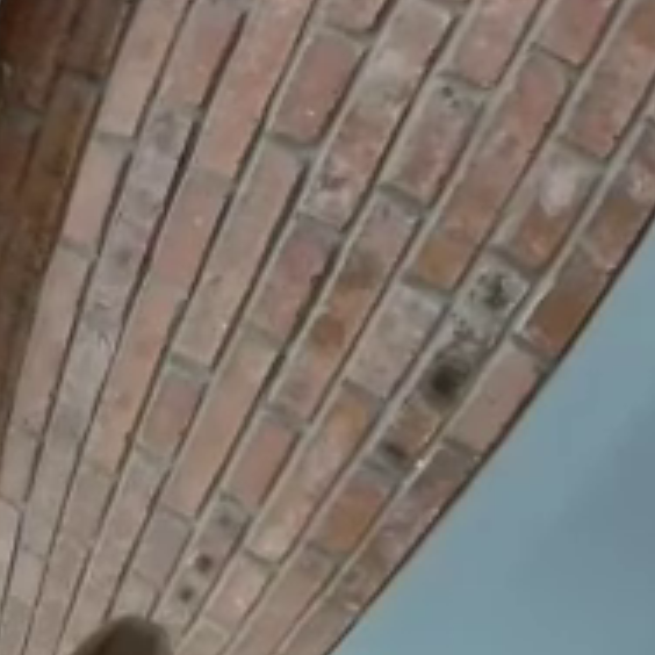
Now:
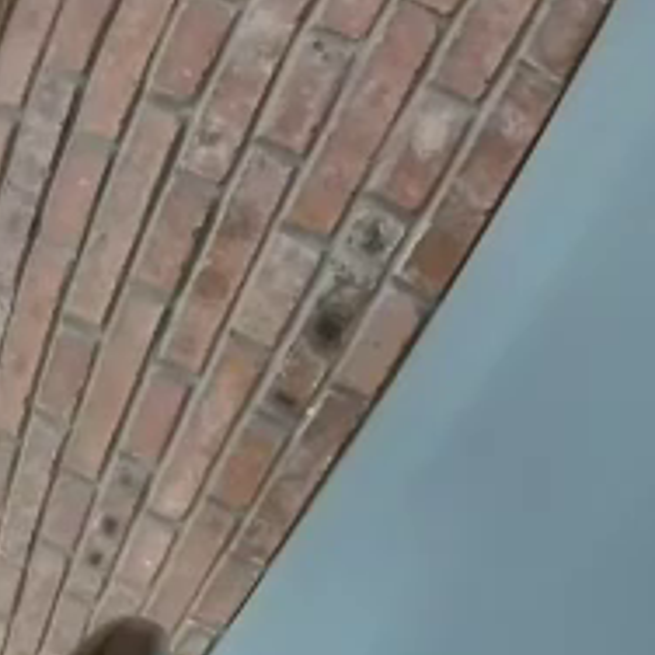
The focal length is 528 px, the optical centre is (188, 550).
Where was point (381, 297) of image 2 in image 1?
[500, 354]
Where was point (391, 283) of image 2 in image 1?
[511, 341]
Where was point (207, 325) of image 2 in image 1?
[320, 373]
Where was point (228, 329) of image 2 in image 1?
[342, 378]
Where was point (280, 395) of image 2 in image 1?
[390, 446]
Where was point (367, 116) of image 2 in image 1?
[495, 169]
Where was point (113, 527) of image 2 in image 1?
[207, 565]
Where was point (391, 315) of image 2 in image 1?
[509, 372]
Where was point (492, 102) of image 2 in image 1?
[621, 160]
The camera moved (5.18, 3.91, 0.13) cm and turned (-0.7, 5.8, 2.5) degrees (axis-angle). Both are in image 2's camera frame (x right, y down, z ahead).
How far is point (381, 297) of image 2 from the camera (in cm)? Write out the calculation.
In image 1: (500, 354)
Lens distortion: too large to triangulate
Depth by eye ≈ 44.5 cm
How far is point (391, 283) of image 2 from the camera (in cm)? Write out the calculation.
In image 1: (511, 341)
Lens distortion: too large to triangulate
Depth by eye ≈ 43.7 cm
